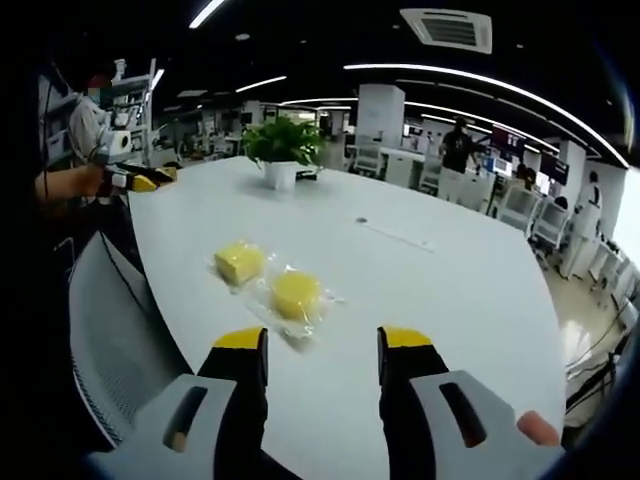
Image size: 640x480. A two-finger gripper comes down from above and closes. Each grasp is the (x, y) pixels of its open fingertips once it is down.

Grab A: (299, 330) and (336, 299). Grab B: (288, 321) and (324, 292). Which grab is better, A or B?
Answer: B

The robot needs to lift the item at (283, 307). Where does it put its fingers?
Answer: [[270, 301], [323, 299]]

